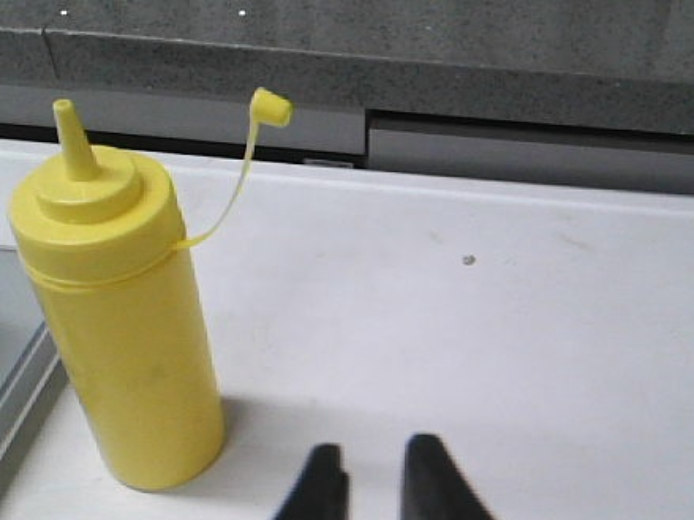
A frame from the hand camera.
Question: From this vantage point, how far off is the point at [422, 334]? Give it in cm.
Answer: 46.2 cm

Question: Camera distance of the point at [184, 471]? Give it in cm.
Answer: 37.4 cm

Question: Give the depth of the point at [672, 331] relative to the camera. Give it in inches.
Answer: 18.1 in

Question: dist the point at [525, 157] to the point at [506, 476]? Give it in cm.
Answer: 26.1 cm

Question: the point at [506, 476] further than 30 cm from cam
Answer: yes

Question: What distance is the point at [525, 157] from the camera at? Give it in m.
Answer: 0.567 m

